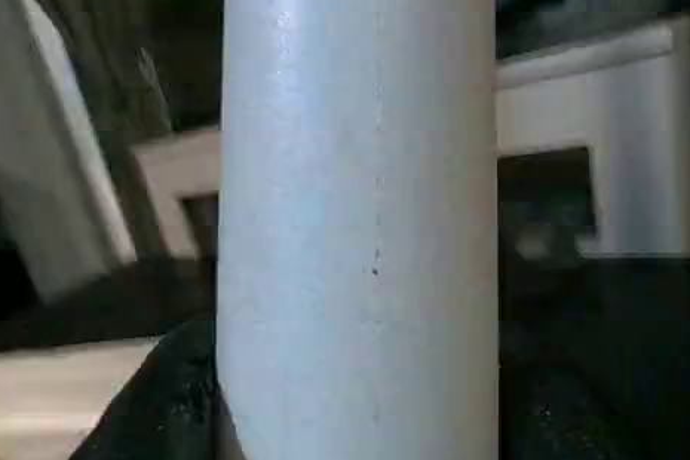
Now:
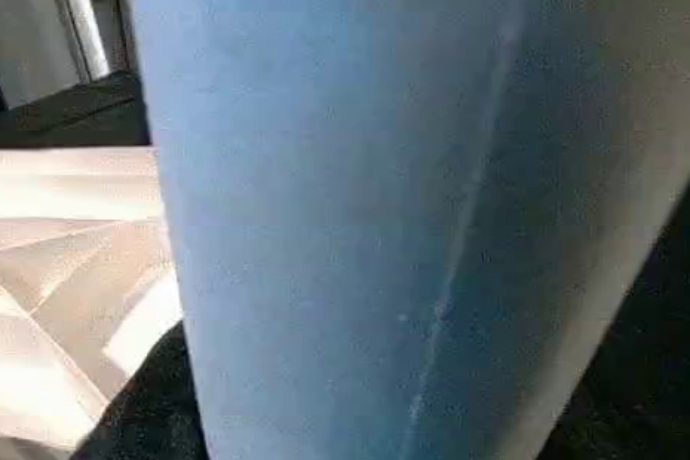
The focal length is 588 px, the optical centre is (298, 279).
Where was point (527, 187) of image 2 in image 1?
out of view
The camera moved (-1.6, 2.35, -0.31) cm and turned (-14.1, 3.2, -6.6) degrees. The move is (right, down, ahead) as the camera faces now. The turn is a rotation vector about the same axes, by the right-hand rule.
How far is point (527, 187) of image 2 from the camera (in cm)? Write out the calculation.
In image 1: out of view, so can't triangulate
Depth ≈ 4.2 cm
